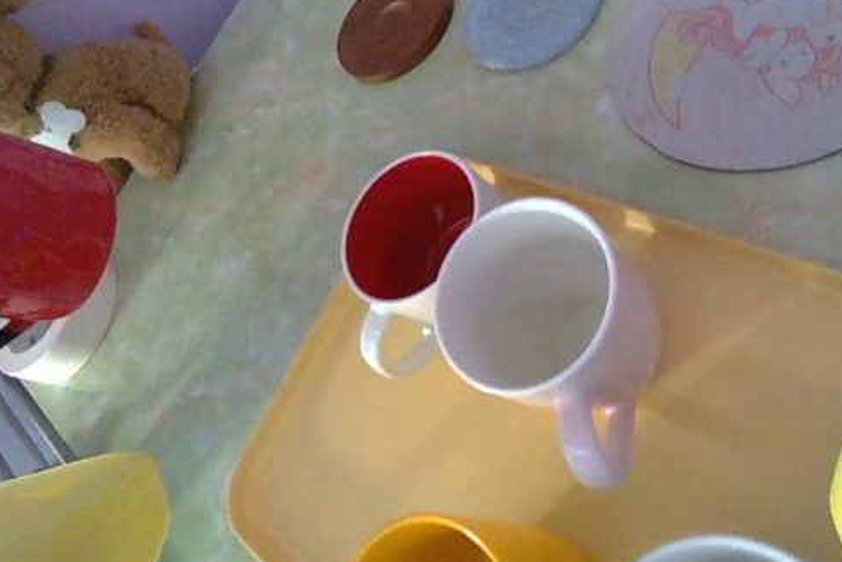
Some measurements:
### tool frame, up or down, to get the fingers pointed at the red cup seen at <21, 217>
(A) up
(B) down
(B) down

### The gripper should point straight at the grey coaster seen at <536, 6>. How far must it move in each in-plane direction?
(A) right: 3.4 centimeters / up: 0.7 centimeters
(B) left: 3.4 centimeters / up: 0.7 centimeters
(A) right: 3.4 centimeters / up: 0.7 centimeters

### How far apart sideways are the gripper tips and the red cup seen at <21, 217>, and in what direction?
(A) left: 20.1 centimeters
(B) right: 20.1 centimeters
(A) left: 20.1 centimeters

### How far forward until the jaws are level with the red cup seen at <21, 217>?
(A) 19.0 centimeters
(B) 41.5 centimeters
(A) 19.0 centimeters

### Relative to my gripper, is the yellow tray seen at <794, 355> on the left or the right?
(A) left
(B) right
(B) right

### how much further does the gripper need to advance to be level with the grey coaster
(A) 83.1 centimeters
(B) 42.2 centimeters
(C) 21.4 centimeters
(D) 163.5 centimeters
(B) 42.2 centimeters

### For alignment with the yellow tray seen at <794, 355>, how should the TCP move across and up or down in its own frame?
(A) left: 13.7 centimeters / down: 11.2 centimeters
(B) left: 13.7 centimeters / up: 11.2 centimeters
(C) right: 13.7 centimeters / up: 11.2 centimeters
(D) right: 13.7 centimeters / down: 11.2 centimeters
(D) right: 13.7 centimeters / down: 11.2 centimeters

